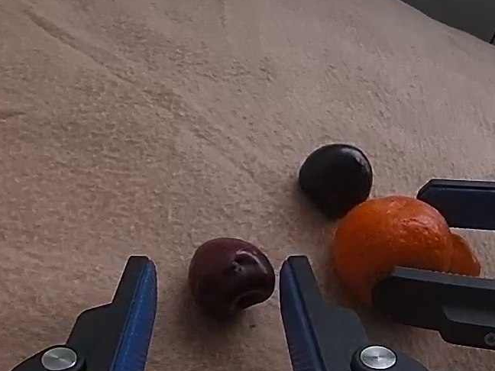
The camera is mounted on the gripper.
Q: Sliding the dark red plum straight sideways in the image until it meets the mandarin seen at <465, 256>, which direction would it travel: right or left?
A: right B: left
A: A
Q: To decrease the gap between the mandarin seen at <465, 256> and the dark red plum by moving only the mandarin seen at <465, 256>, do I sweep it left or right in the image?
A: left B: right
A: A
